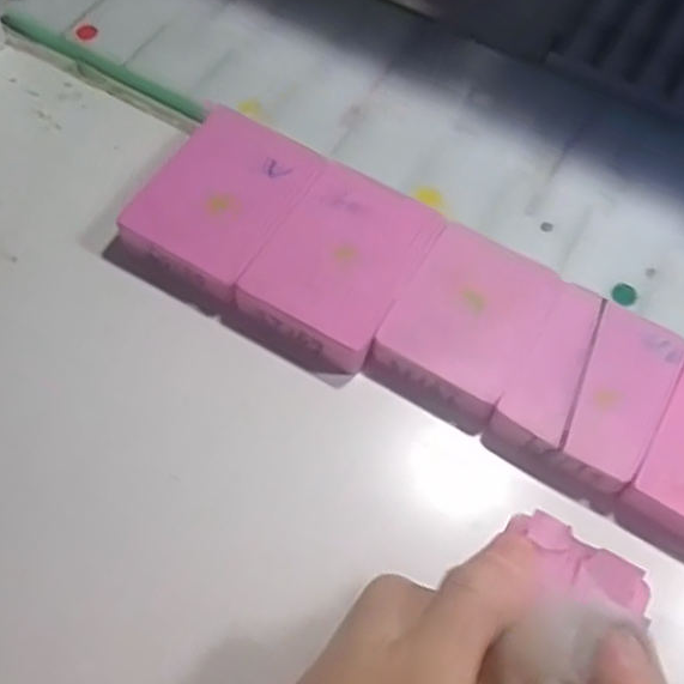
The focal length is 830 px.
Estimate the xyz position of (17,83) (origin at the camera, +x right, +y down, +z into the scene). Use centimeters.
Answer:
(-15.7, -12.6, 39.7)

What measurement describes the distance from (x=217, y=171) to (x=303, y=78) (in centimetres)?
7.8

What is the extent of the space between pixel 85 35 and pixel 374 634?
0.322m

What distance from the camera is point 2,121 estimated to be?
1.257 feet

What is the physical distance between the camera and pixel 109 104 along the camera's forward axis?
394 millimetres

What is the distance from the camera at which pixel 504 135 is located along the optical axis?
1.268 feet

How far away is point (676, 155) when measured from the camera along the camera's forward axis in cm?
38.5

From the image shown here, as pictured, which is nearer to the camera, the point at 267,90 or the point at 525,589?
the point at 525,589

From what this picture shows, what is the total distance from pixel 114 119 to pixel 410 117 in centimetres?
14.1

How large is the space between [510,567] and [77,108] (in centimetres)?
29.3

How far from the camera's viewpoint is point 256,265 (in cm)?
32.9

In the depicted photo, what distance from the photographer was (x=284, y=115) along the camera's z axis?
0.383 meters

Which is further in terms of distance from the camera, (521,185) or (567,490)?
(521,185)

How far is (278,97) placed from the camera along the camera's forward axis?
1.270 feet

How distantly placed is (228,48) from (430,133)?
109 mm

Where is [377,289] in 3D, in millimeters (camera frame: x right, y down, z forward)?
(14, -21, 327)

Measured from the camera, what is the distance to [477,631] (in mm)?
209

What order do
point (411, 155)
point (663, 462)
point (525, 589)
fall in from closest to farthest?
point (525, 589)
point (663, 462)
point (411, 155)

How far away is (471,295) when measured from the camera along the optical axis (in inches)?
13.02

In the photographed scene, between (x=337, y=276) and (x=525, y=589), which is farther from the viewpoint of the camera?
(x=337, y=276)

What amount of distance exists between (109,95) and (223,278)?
0.438 feet

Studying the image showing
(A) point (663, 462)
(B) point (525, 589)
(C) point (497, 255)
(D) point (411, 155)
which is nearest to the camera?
(B) point (525, 589)

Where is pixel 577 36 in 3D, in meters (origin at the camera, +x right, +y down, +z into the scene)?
(0.125, -0.162, 0.433)
